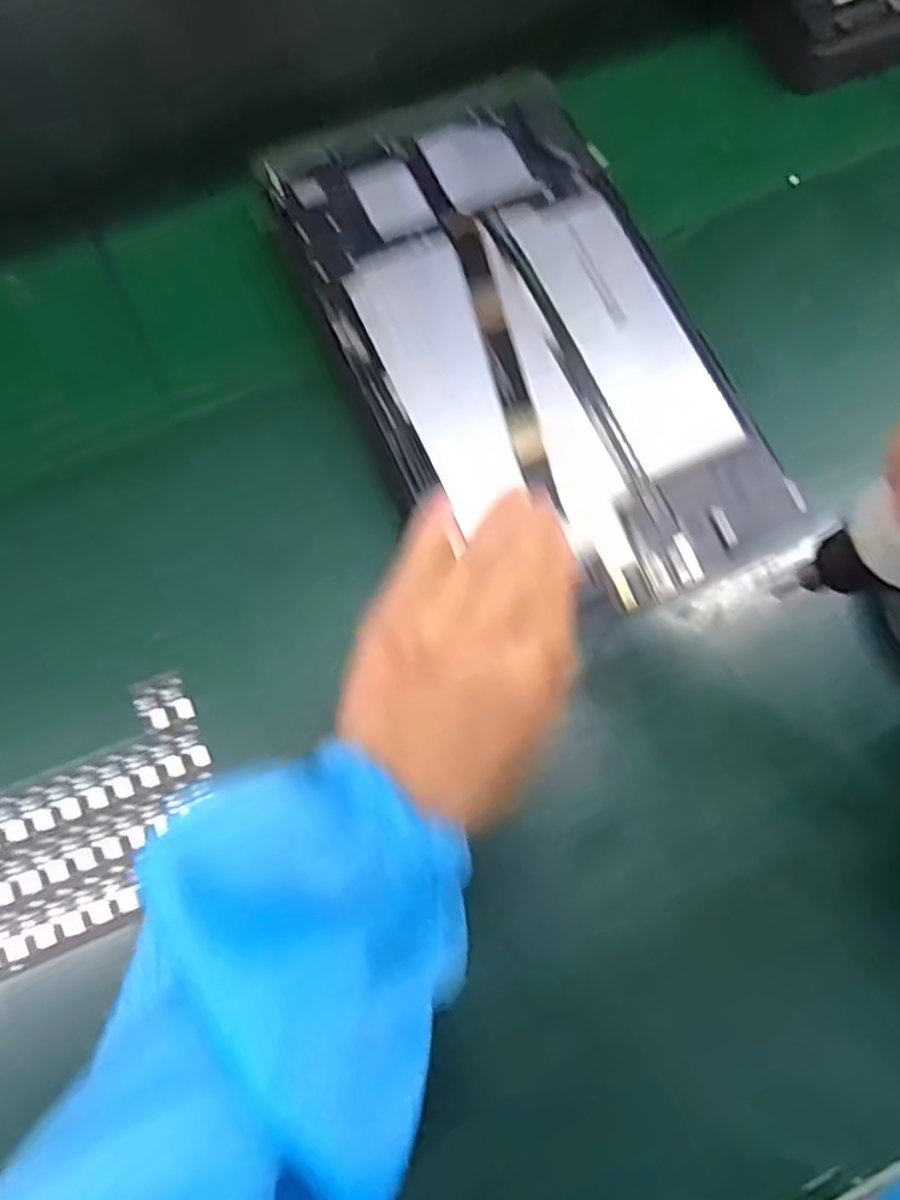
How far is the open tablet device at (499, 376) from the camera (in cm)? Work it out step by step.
Edges: (384, 114), (678, 613)
Physical size ~ 25.3 cm
Apparent size = sqrt((678 - 384)**2 + (613 - 114)**2) = 579 px
Focal length ~ 720 px
Depth = focal length * physical size / apparent size = 720 * 25.3 / 579 = 31.5 cm
